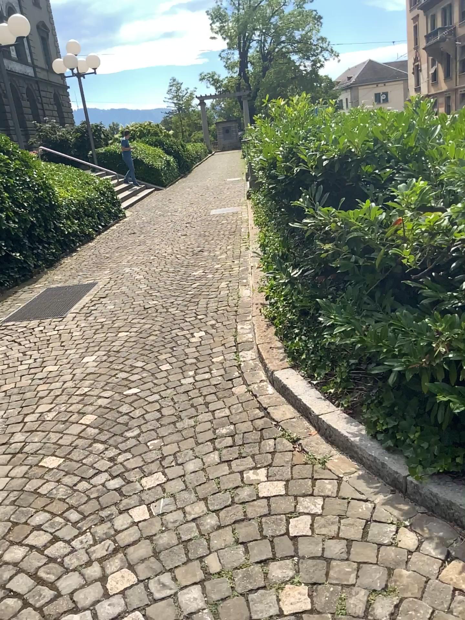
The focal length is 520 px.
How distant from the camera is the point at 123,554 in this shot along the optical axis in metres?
1.91

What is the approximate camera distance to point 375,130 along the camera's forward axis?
254 centimetres

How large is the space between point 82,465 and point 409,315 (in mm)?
1681

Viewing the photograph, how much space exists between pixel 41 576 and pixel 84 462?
0.70m

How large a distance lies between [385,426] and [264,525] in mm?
689

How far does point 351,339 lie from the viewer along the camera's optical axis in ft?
7.73

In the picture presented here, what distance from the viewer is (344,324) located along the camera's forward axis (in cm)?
236

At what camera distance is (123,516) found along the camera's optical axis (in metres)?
2.13

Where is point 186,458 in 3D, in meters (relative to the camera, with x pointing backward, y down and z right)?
(-2.47, 0.74, -0.22)

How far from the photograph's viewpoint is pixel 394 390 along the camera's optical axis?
2244 mm

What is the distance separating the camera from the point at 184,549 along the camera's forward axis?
74.7 inches

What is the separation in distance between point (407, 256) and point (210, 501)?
131 cm

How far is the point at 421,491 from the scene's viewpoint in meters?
1.98

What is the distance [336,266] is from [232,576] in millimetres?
1571

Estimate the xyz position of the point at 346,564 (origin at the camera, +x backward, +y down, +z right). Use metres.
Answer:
(-1.72, 0.87, 0.38)

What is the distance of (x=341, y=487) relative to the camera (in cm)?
209

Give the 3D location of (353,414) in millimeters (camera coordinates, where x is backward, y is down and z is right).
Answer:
(-2475, 533, 587)
